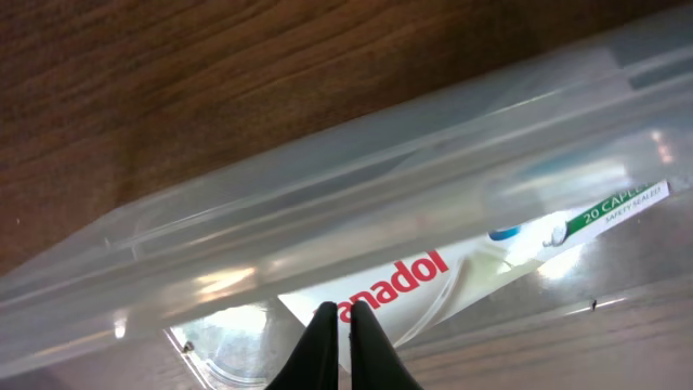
From the lens, point (627, 130) is about 12.4 cm away.
From the lens, point (613, 356) is about 16.9 cm away.
From the lens, point (305, 272) is about 14.8 cm away.
From the lens, point (188, 83) is about 12.7 cm away.
From the lens, point (564, 180) is about 12.9 cm away.
From the lens, point (100, 297) is about 16.2 cm away.
The distance from the camera to point (218, 245) is 14.8 cm.
